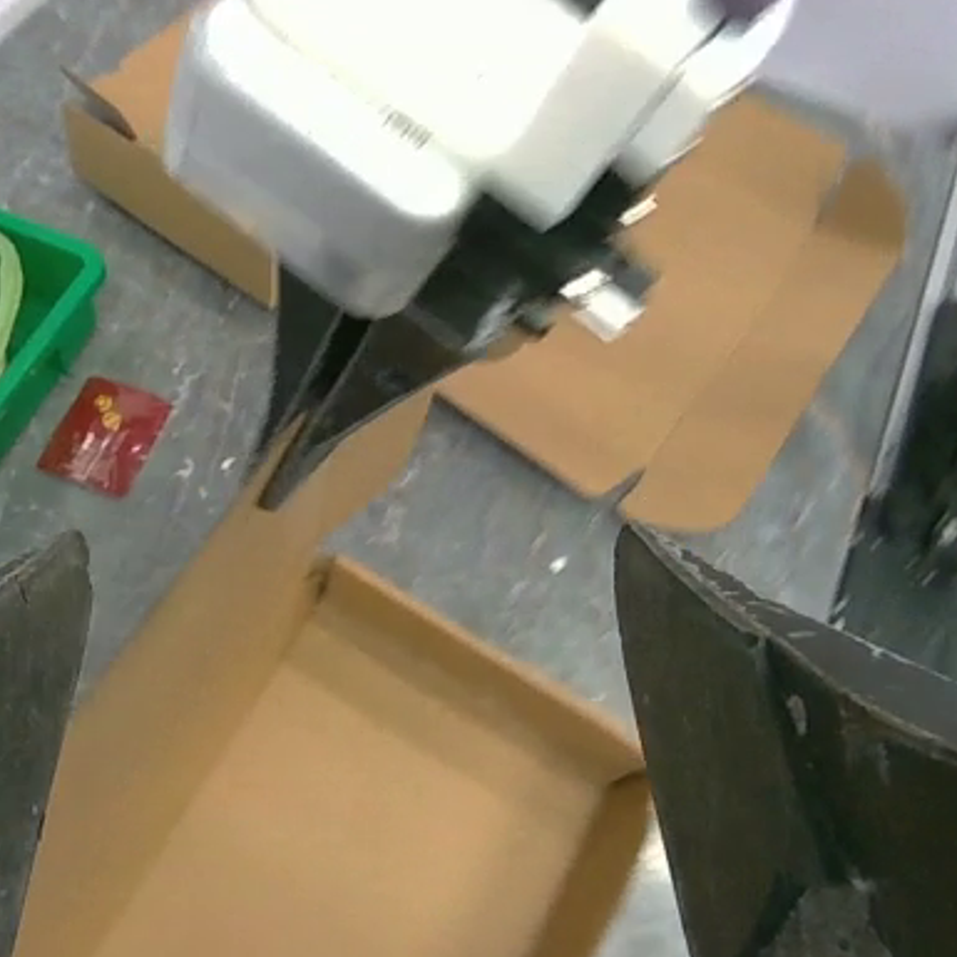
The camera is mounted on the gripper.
How wide does the small red packet measure? Answer: My estimate is 57mm.
Which is at less depth: the small red packet or the paper box at (329,814)? Answer: It looks like the paper box is nearer.
